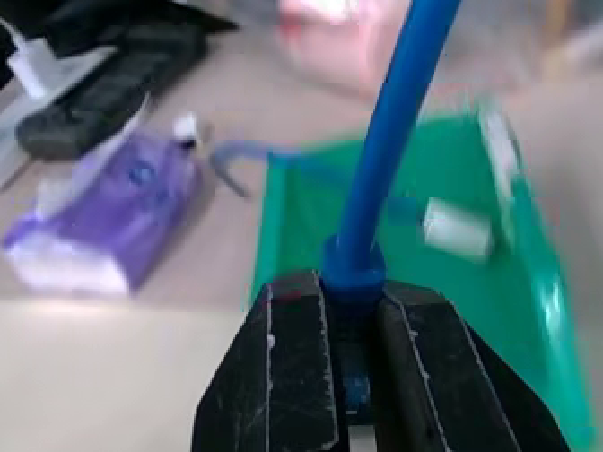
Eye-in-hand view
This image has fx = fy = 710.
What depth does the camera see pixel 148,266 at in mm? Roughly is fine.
451 millimetres
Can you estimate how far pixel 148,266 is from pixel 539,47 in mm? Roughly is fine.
284 millimetres
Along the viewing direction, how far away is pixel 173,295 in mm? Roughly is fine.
421 millimetres
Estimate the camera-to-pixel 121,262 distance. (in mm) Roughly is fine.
434 millimetres
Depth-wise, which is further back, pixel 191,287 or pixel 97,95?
pixel 97,95
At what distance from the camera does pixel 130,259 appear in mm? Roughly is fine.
440 millimetres
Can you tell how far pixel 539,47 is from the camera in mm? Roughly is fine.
460 millimetres
